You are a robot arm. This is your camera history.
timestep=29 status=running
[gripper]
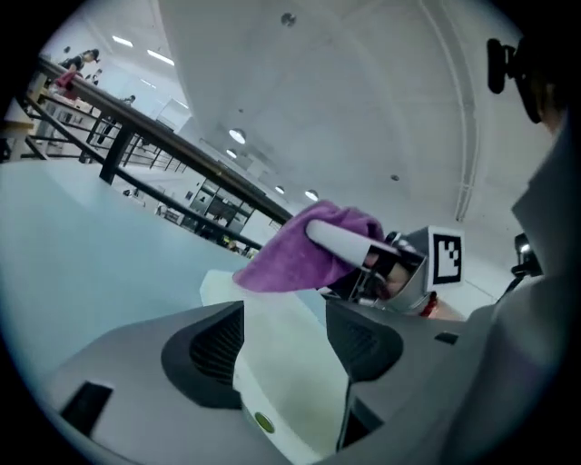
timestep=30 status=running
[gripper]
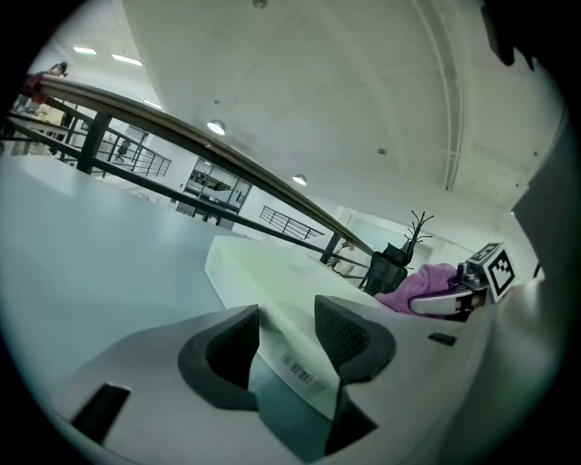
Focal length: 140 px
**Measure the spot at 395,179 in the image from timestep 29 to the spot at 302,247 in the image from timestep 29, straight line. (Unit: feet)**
Roughly 12.5 feet.

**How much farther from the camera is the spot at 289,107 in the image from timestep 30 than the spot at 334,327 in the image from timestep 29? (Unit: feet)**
8.2 feet.

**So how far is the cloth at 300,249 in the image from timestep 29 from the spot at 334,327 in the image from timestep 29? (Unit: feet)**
Roughly 0.4 feet.

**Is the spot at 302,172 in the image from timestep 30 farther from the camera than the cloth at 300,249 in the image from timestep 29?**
Yes.

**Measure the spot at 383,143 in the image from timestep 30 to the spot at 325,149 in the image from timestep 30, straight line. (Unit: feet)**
Roughly 5.3 feet.

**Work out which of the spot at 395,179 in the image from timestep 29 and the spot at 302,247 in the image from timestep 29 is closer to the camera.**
The spot at 302,247 in the image from timestep 29.

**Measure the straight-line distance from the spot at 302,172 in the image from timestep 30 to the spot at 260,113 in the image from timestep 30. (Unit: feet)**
Roughly 9.0 feet.

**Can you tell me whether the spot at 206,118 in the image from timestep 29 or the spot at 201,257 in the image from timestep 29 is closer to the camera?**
The spot at 201,257 in the image from timestep 29.

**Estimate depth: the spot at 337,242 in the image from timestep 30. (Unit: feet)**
Roughly 3.4 feet.

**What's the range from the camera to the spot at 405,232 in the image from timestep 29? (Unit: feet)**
Roughly 13.0 feet.

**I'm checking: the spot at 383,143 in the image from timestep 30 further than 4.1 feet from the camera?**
Yes.

